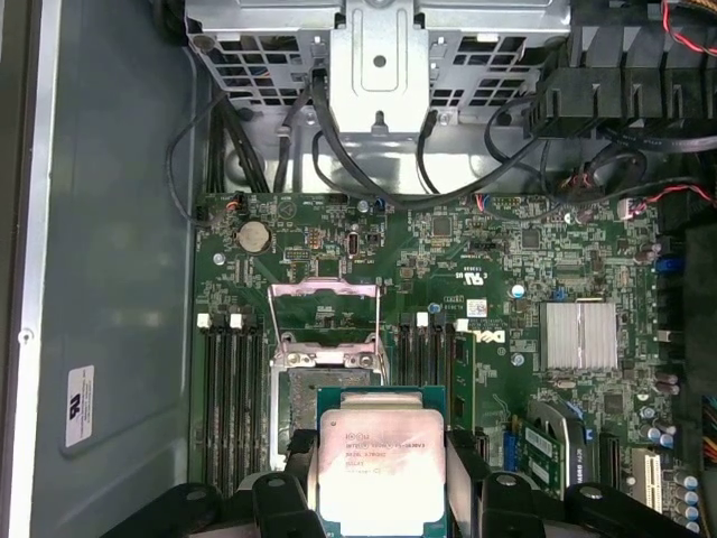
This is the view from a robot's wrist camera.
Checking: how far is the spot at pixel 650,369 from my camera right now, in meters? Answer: 0.283 m
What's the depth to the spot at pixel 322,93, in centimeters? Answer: 22.9 cm
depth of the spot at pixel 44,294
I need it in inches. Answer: 5.7 in
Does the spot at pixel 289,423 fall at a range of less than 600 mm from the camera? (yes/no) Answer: yes
